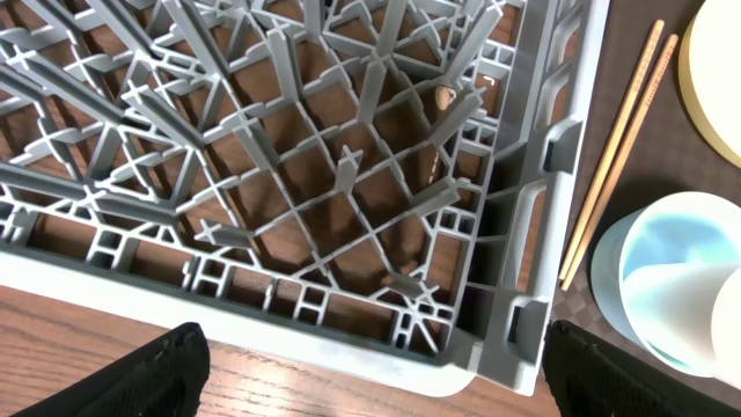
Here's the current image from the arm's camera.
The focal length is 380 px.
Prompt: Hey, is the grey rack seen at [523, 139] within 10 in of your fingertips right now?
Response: Yes.

